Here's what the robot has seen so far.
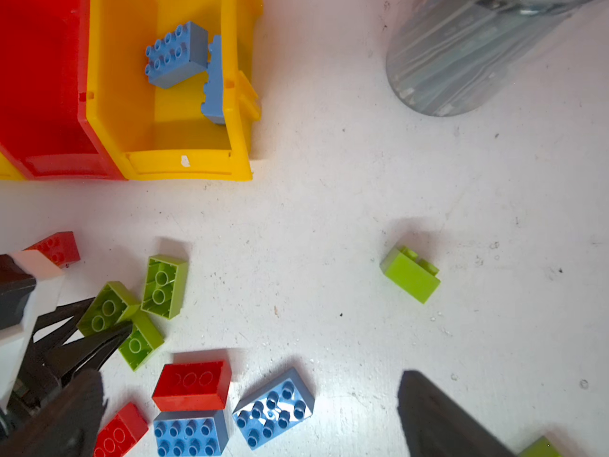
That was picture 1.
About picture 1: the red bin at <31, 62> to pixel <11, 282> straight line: 24.7 centimetres.
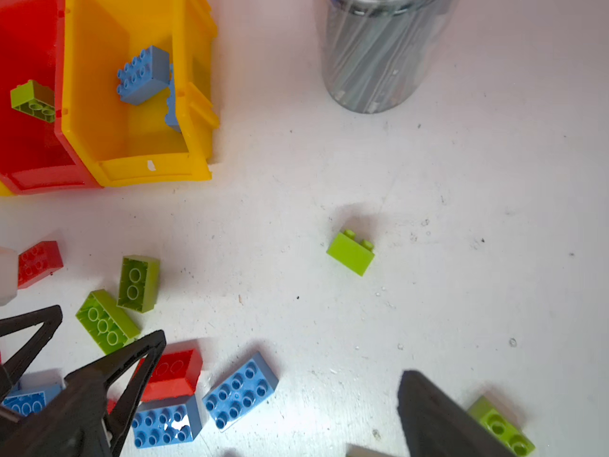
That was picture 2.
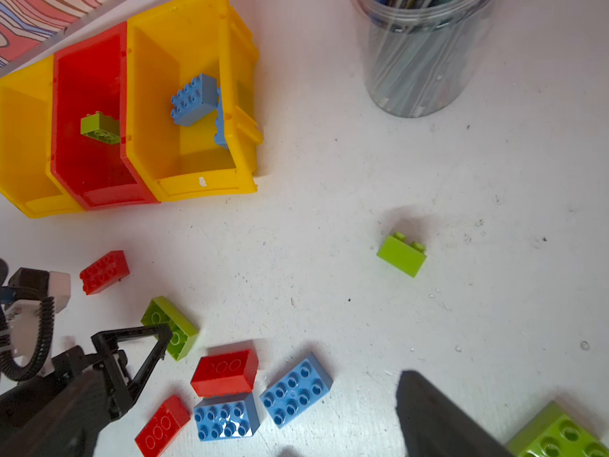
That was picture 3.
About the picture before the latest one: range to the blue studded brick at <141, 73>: 26.7 centimetres.
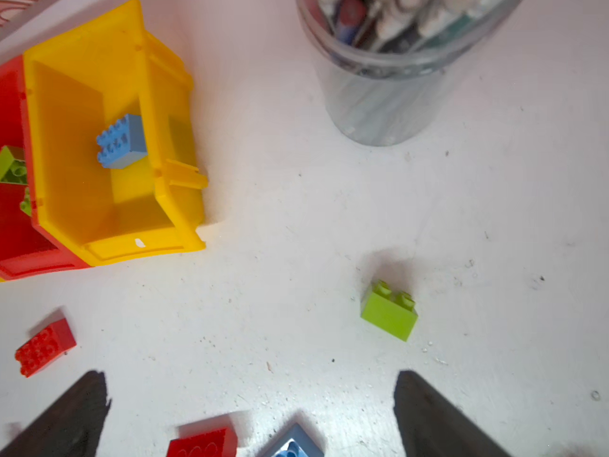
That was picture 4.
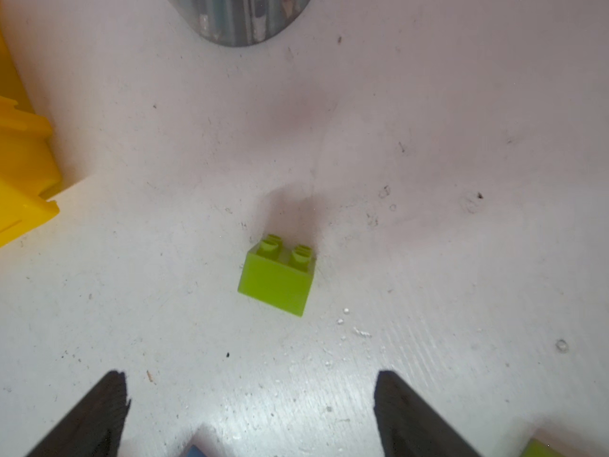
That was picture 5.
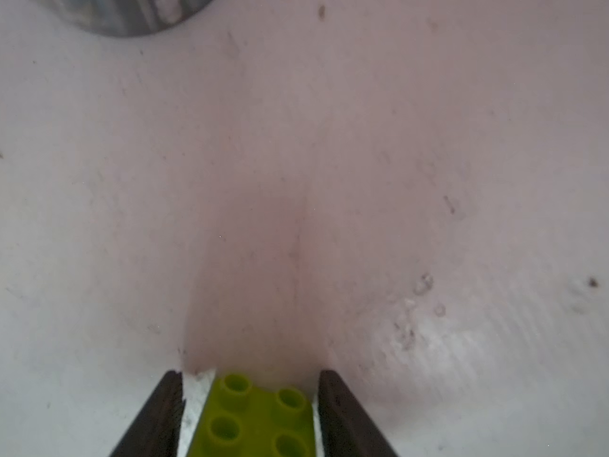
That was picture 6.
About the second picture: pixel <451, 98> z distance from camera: 28.3 centimetres.
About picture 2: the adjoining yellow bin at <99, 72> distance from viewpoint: 27.4 centimetres.
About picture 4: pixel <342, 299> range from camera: 27.1 centimetres.
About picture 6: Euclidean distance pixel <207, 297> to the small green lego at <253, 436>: 3.7 centimetres.
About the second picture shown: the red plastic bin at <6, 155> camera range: 28.7 centimetres.
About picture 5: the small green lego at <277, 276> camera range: 14.7 centimetres.
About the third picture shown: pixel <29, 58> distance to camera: 47.8 centimetres.
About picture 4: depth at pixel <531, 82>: 24.4 centimetres.
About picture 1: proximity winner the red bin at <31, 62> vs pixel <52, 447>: Pixel <52, 447>.
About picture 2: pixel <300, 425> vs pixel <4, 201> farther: Pixel <4, 201>.
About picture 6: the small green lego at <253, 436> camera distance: 8.4 centimetres.
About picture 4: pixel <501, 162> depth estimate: 24.9 centimetres.
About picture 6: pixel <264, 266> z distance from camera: 9.6 centimetres.
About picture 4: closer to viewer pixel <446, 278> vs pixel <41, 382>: Pixel <446, 278>.
